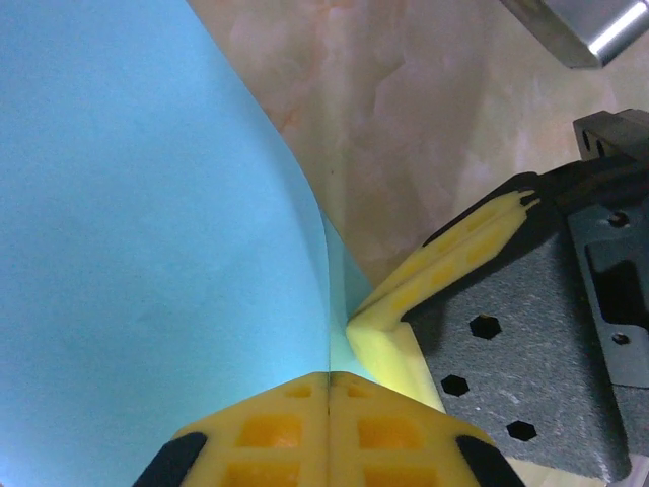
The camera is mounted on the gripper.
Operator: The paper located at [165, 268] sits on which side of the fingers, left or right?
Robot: left
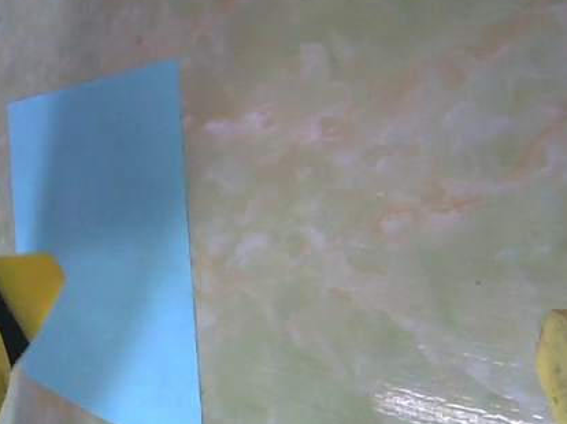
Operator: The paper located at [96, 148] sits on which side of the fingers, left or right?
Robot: left
